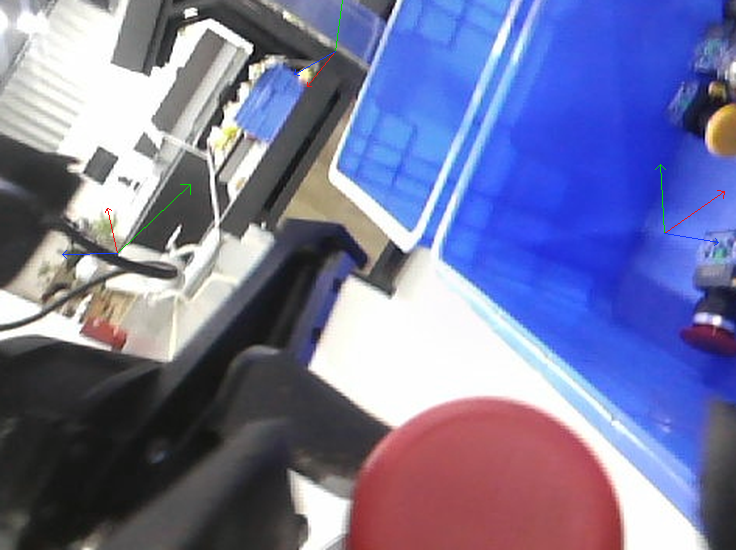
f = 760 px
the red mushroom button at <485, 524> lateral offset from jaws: left: 0.002 m
